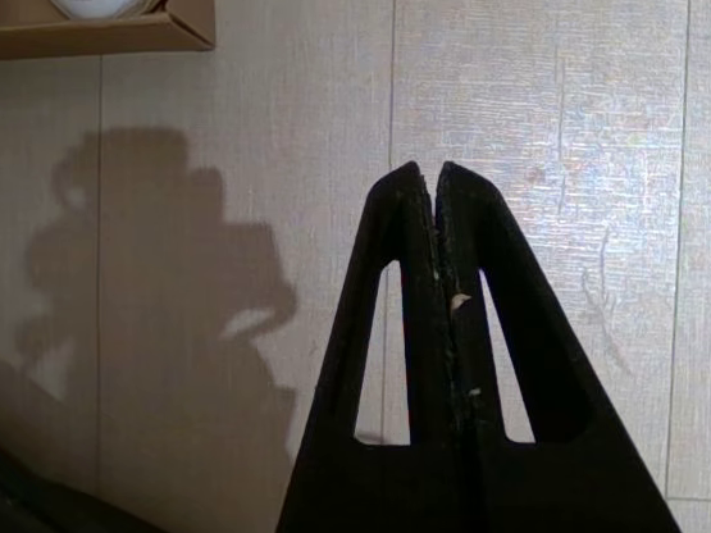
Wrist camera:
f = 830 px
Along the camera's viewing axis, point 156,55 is 0.57 m out.
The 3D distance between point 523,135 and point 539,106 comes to 0.02 m.
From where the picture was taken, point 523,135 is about 0.58 m away.
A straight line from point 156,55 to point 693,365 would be 0.44 m long.
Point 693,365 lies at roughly 0.60 m from the camera.
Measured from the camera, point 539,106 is 0.58 m away.
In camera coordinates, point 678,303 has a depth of 0.59 m.
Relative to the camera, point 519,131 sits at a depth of 0.58 m.
